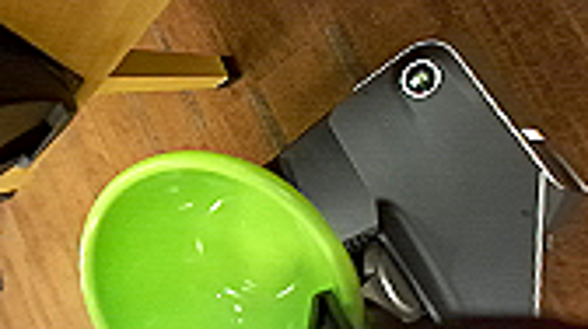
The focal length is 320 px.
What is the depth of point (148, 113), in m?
1.346
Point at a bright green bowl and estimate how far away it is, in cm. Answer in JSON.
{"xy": [211, 250], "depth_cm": 16.9}
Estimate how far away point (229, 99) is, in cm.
106.0
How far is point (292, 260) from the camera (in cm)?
15.7
